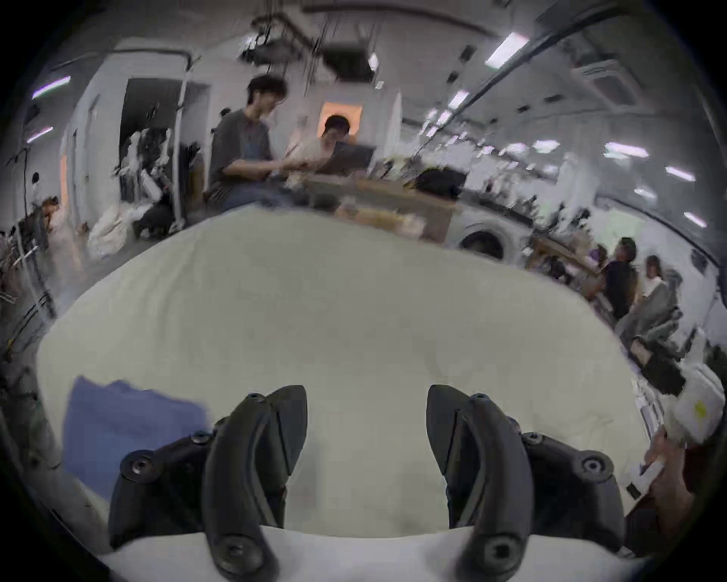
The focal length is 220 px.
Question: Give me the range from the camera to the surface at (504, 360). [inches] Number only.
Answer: 14

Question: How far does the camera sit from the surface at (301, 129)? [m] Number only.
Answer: 4.51

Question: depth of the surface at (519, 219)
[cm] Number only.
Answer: 109

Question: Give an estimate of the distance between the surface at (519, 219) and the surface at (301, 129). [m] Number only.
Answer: 5.78

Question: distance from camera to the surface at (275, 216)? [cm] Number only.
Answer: 81

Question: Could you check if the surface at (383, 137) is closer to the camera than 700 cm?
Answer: yes

